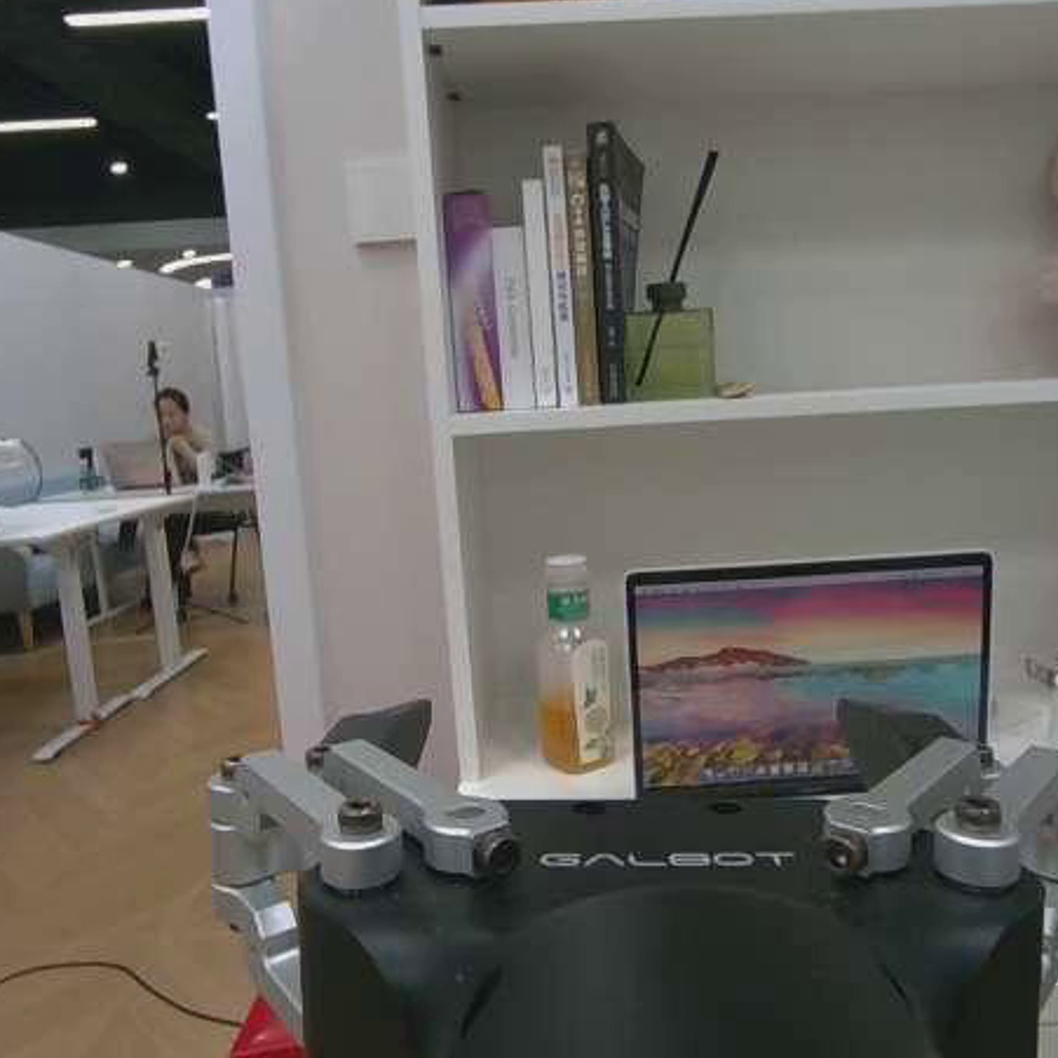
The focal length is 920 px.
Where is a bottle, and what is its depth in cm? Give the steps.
Pixel: (573, 653)
Edge pixels: (569, 556), (577, 772)
Span in pixels = sqrt((577 - 569)^2 + (772 - 556)^2) = 216 px
Actual span: about 20.4 cm
Distance = focal length * actual span / span in pixels = 920 * 20.4 / 216 = 86.9 cm
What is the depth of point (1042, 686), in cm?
102.8
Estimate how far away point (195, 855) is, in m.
2.21
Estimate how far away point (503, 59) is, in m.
0.86
